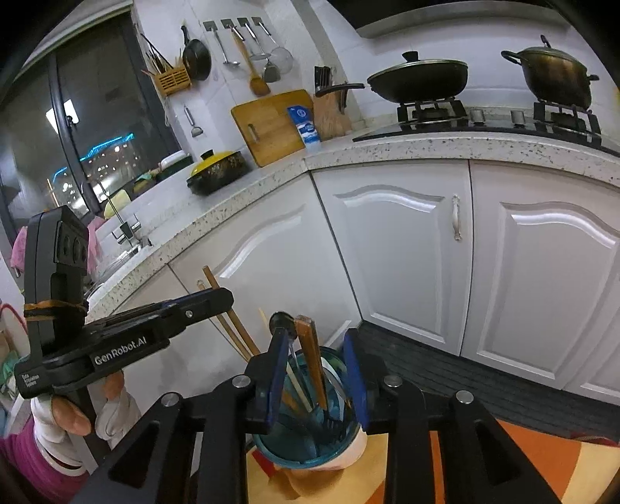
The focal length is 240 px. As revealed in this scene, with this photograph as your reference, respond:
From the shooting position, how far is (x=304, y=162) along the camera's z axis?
61.7 centimetres

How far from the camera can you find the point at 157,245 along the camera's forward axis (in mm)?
449

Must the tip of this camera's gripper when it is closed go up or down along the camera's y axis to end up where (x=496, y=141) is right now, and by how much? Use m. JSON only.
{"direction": "up", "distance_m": 0.259}

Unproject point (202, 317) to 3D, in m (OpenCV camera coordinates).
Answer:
(-0.079, 0.030, 0.156)

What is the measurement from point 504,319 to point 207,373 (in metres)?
0.823

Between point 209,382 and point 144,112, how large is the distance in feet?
4.223

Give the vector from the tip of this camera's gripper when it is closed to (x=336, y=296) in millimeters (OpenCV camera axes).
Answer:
(87, 42, 749)

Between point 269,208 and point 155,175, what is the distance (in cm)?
69.8

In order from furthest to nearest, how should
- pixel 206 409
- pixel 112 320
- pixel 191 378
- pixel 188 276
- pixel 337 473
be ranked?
pixel 191 378 > pixel 188 276 > pixel 337 473 > pixel 112 320 > pixel 206 409

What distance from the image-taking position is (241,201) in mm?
526

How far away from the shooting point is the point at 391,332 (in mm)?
961

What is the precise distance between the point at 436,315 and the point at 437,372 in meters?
0.244

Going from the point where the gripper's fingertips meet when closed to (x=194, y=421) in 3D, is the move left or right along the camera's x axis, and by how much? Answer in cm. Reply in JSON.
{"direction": "left", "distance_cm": 4.1}

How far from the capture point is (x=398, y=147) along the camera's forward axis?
41.1 centimetres

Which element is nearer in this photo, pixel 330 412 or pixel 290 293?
pixel 330 412

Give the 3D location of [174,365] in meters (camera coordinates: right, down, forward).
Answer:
(-0.353, 0.230, 0.508)

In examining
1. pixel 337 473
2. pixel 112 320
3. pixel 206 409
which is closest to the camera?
pixel 206 409

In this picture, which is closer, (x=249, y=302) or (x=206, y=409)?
(x=206, y=409)

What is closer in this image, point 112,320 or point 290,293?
point 112,320

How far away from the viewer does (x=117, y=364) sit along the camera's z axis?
0.271 feet

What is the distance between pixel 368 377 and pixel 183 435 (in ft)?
0.227

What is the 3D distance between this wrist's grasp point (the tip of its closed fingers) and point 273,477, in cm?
27.5

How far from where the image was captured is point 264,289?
0.654 meters

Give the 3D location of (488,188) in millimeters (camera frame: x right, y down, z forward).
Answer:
(337, -167, 343)

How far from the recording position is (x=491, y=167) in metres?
0.312

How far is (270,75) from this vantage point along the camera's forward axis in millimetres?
749

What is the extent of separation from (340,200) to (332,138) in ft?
1.387
